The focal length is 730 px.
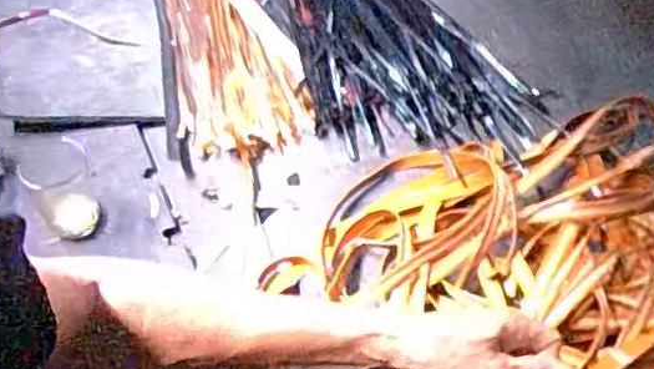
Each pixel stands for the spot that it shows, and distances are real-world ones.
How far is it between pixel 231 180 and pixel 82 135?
19.1 cm

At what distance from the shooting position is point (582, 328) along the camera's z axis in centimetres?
65.4

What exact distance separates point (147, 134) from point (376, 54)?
304mm

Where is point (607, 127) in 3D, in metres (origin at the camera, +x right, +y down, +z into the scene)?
(0.322, -0.065, 0.832)

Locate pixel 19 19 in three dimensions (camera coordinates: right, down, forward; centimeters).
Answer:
(-43.6, -23.4, 103.0)

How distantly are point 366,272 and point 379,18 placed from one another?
1.287 ft

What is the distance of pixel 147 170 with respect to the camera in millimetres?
853

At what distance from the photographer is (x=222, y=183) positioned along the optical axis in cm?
85.1

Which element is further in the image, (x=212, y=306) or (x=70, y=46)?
(x=70, y=46)

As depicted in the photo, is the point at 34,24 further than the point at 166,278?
Yes

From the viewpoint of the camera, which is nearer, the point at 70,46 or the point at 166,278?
the point at 166,278

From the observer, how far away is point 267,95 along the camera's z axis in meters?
0.927

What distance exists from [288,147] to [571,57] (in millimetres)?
424

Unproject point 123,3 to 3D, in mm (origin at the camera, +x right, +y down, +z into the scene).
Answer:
(-304, -272, 1087)

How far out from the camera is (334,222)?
78.6 centimetres

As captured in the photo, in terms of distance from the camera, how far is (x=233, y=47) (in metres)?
1.028

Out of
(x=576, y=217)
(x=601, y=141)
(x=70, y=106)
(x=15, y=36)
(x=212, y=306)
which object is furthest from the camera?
(x=15, y=36)

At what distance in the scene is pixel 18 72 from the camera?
3.128 ft

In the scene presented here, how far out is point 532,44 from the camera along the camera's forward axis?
1029mm

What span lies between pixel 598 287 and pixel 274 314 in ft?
1.090

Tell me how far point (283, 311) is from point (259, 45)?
568mm

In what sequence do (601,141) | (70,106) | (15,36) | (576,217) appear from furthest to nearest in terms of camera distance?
(15,36), (70,106), (601,141), (576,217)

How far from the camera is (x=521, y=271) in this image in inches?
27.86
